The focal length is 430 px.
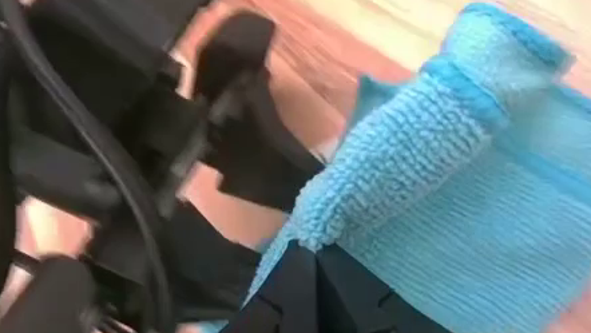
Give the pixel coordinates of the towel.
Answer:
[368, 211]

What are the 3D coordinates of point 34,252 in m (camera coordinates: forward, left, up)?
(0.308, 0.196, -0.064)

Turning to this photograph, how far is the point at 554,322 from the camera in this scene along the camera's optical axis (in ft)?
0.50

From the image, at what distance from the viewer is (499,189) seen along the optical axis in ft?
0.55

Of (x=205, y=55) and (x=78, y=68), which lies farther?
(x=205, y=55)

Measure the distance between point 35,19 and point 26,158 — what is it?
0.05 m

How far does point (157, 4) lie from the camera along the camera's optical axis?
0.367ft

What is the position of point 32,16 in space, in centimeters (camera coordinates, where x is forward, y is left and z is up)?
(10.9, 6.9, 3.9)

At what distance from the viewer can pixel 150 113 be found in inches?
5.98

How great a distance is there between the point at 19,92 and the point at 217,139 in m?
0.08

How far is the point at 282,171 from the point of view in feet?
0.62

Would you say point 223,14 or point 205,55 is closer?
point 205,55

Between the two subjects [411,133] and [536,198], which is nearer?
[411,133]

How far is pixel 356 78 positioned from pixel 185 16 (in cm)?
12.3

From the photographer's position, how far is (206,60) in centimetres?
19.4

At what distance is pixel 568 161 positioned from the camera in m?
0.17

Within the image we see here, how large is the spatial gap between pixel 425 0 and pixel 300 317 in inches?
7.72

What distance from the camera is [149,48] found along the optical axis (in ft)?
0.37
